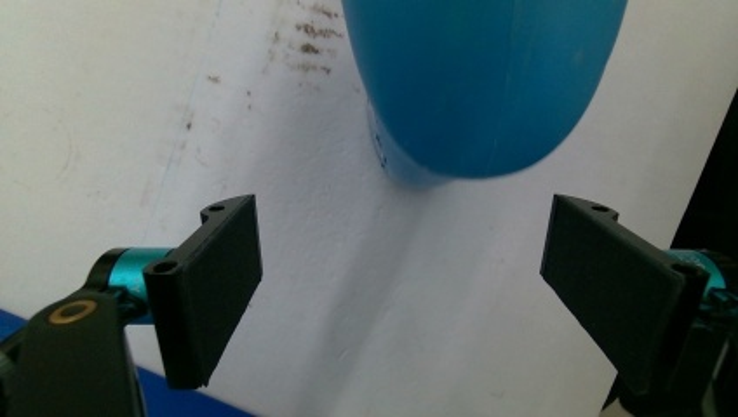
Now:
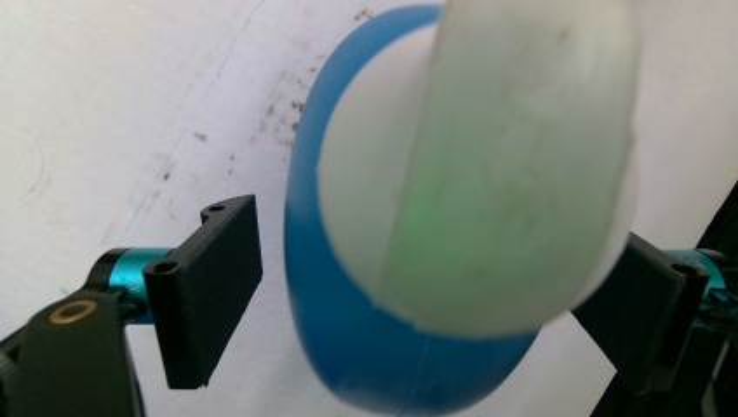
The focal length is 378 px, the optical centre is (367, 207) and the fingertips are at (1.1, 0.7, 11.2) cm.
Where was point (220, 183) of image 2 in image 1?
[242, 121]
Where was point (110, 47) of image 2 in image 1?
[106, 11]
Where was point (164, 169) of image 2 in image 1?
[185, 119]
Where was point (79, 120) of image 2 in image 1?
[93, 90]
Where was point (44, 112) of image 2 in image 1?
[59, 89]
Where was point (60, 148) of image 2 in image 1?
[82, 121]
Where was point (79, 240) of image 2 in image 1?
[120, 206]
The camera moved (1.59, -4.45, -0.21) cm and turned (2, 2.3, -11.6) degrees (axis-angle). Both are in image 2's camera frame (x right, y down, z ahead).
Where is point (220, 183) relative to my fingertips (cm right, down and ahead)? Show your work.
In image 1: (242, 121)
Lens distortion: small
With the camera's turn undone = (242, 121) rotated by (-2, -2.3, 11.6) degrees = (245, 109)
Shift in y = 109 - 183 = -74 px
Pixels from centre = 109 - 207 = -98 px
Depth = (focal length * move down - pixels from centre * move ahead) / shift = (378 * (-4.45) - (-98) * (-0.21)) / (-74) = (-1682.1 - 20.58) / (-74) = -1702.68 / (-74) = 23.0 cm
Right of the camera = (x - centre x) * depth / focal length = (220 - 367) * 23.0 / 378 = -8.9 cm
Down from the camera = (y - centre y) * depth / focal length = (183 - 207) * 23.0 / 378 = -1.5 cm
Offset = (right, down, depth) - fingertips = (-8.9, -1.5, 23.0) - (1.1, 0.7, 11.2) = (-10.0, -2.2, 11.8) cm
Between the fingers? no
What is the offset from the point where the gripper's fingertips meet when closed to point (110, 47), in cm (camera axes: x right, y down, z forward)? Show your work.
In image 1: (106, 11)
Lens distortion: small
With the camera's turn undone = (106, 11) rotated by (-2, -2.3, 11.6) degrees = (133, -27)
Shift in y = -27 - 47 = -74 px
Pixels from centre = -27 - 207 = -234 px
Depth = (focal length * move down - pixels from centre * move ahead) / shift = (378 * (-4.45) - (-234) * (-0.21)) / (-74) = (-1682.1 - 49.14) / (-74) = -1731.24 / (-74) = 23.4 cm
Right of the camera ~ -16.1 cm
Down from the camera ~ -10.0 cm
Offset = (right, down, depth) - fingertips = (-16.1, -10.0, 23.4) - (1.1, 0.7, 11.2) = (-17.2, -10.7, 12.2) cm
Between the fingers? no
